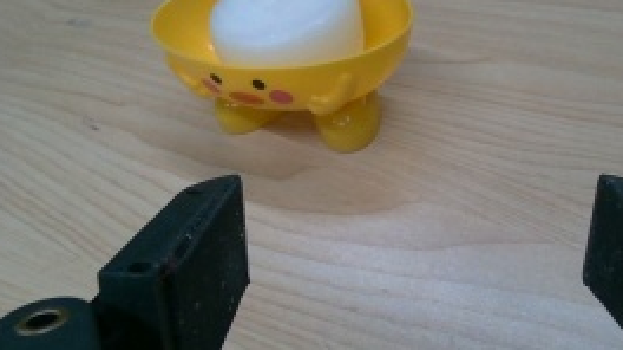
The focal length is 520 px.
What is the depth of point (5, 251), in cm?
23.9
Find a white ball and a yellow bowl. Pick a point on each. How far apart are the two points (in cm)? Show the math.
White ball: pixel (286, 15), depth ≈ 20.6 cm
Yellow bowl: pixel (329, 88), depth ≈ 20.5 cm
Gap across the image ≈ 3.5 cm
Depth gap = 20.6 - 20.5 = 0.1 cm
Total distance = √(gap across the image² + depth gap²) = √(3.5² + 0.1²) = 3.5 cm
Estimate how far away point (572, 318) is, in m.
0.175
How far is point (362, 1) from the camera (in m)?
0.233
